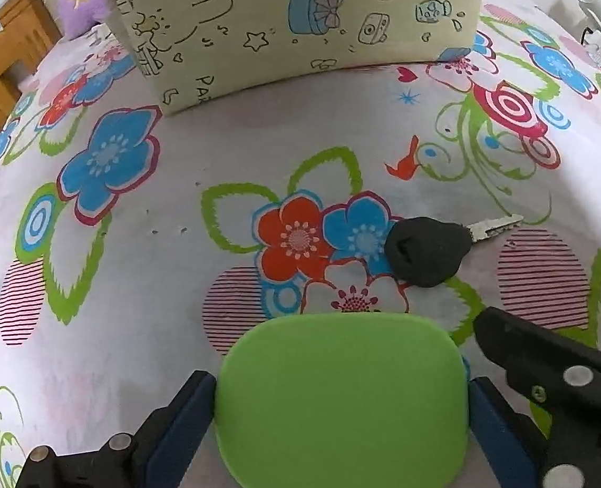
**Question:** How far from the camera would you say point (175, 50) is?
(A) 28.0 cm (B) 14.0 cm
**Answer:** B

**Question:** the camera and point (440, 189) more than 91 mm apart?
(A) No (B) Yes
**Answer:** B

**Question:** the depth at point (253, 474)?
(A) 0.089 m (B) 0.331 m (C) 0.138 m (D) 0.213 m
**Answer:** A

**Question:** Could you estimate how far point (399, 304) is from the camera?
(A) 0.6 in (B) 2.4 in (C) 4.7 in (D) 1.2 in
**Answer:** C

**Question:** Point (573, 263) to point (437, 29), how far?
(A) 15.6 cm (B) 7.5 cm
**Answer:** A

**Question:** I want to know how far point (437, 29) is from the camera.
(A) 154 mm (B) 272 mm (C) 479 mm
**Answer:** A

